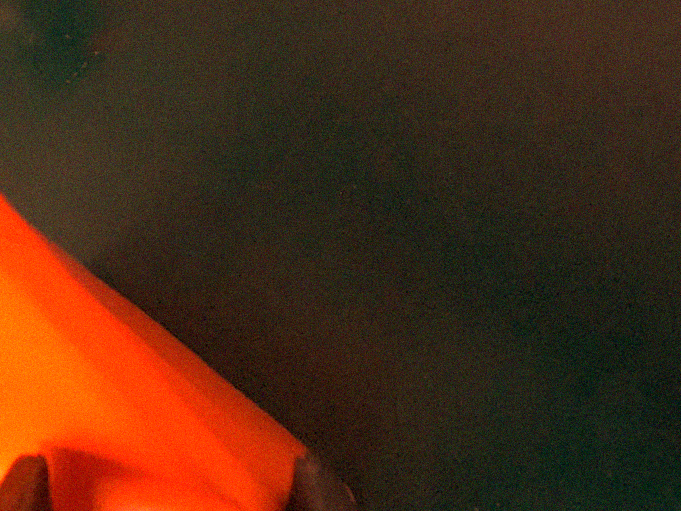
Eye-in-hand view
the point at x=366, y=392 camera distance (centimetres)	23
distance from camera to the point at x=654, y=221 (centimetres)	23
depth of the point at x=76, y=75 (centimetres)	27
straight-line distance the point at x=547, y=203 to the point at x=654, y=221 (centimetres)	3
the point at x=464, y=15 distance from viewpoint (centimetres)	25
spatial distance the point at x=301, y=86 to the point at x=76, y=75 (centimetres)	11
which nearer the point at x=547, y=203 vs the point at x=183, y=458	point at x=183, y=458
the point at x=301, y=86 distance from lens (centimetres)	25
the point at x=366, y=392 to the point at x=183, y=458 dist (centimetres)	13
